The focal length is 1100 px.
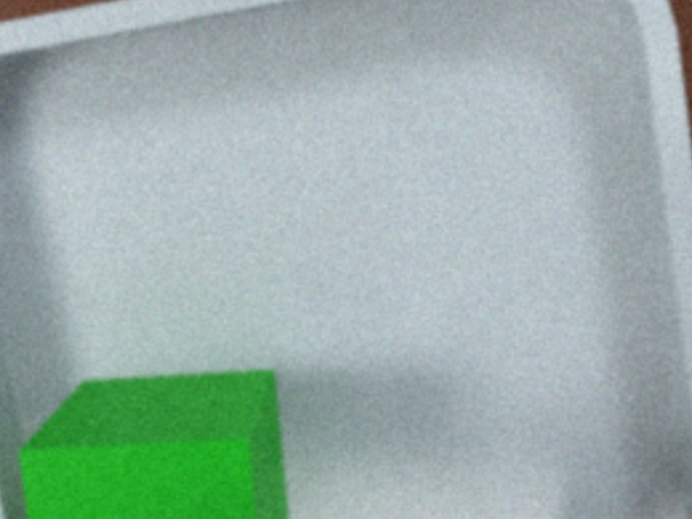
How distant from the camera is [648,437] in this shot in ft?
0.65

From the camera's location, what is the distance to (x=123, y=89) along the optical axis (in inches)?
7.53

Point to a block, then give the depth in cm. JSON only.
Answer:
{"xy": [158, 504], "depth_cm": 16.8}

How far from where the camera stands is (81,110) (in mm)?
192

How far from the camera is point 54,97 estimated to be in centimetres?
19.2

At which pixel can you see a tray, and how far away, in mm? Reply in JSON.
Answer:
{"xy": [411, 349], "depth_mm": 198}

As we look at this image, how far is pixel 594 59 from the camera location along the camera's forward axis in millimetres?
186

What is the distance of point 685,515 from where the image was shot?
202 mm
